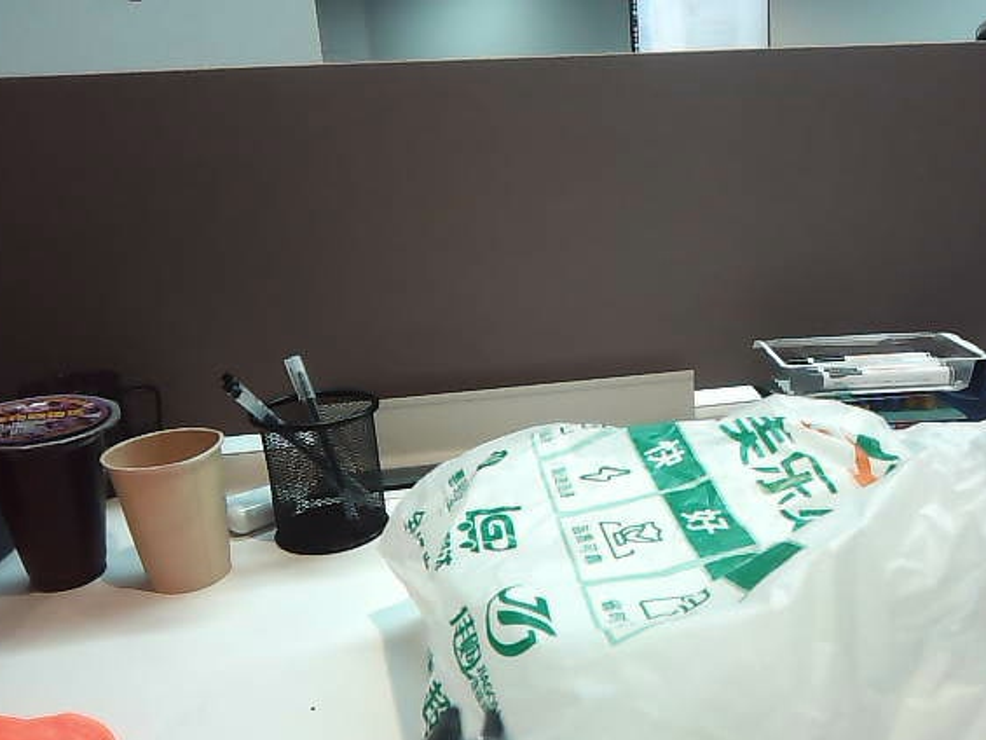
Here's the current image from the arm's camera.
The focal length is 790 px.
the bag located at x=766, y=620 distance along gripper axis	10 centimeters
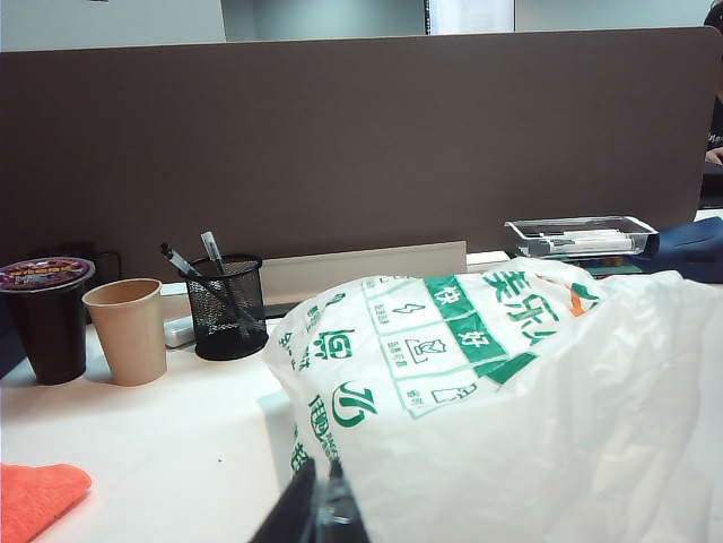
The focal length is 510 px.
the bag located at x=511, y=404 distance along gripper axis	10 centimeters
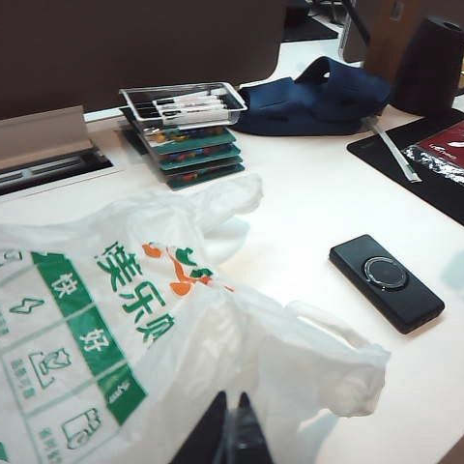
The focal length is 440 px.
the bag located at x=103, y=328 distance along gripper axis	17 centimeters
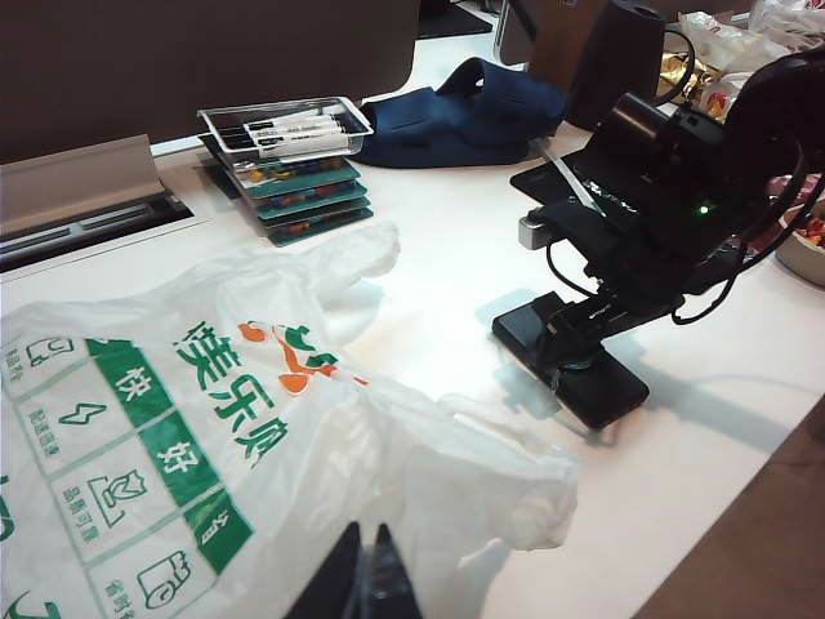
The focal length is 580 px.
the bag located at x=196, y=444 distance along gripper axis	16 centimeters
